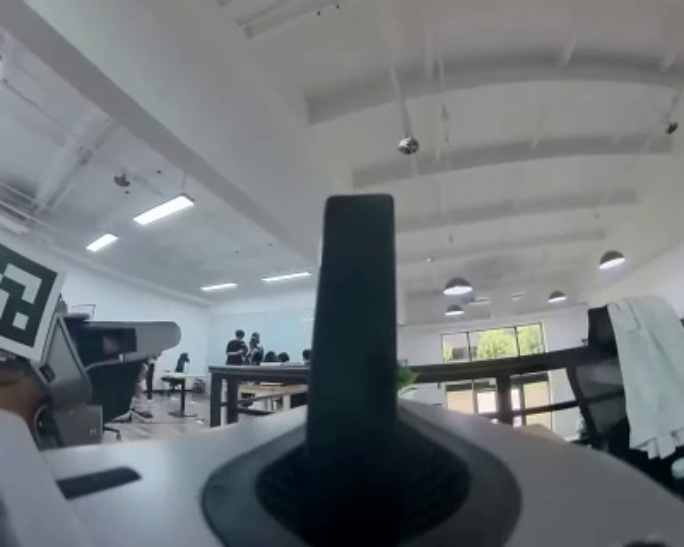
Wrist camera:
Prompt: Determine whether pixel column 144, row 414 is positioned farther from the camera than pixel column 219, row 375. Yes or no?
Response: yes

Prompt: What's the range from the camera to pixel column 416, row 190?
Response: approx. 4.01 meters

Prompt: Along the viewing direction, how far away is pixel column 176, row 416?
Response: approx. 3.70 meters

Prompt: Figure out whether pixel column 387, row 99 or pixel column 303, row 376 is nearer the camera.
Response: pixel column 303, row 376

